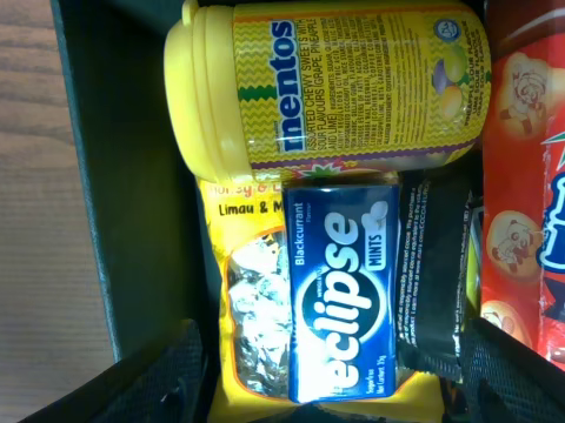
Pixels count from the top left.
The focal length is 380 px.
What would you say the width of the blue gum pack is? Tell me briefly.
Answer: For the blue gum pack, the width is 34 mm.
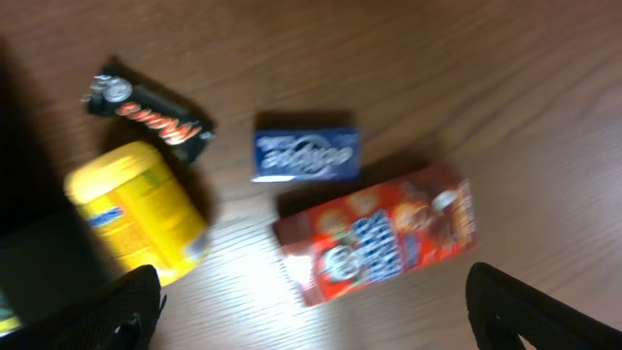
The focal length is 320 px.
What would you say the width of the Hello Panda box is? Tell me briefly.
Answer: For the Hello Panda box, the width is 70 mm.
